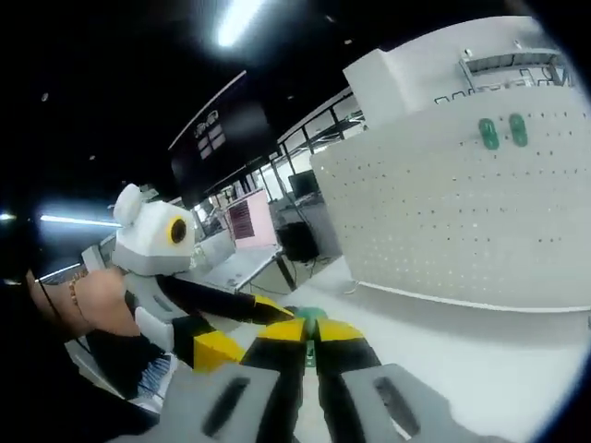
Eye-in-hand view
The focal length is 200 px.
Determine whether the spot at pixel 313,388 is located at a distance greater than 160 millimeters from the camera. Reply YES or NO.
Answer:
YES
What is the distance between the spot at pixel 467,287 and the spot at pixel 460,145, measured point to point? Measure in millimetres. Number only.
Answer:
257
What distance is there between the spot at pixel 313,388 and the spot at pixel 335,336? Measure in millimetres. Number only.
Answer:
299
Depth reading at the spot at pixel 335,336? Measure in millimetres. Number only.
Answer:
79
Please determine whether the spot at pixel 467,287 is closer to the camera than the spot at pixel 207,229. Reply YES or NO.
Answer:
YES
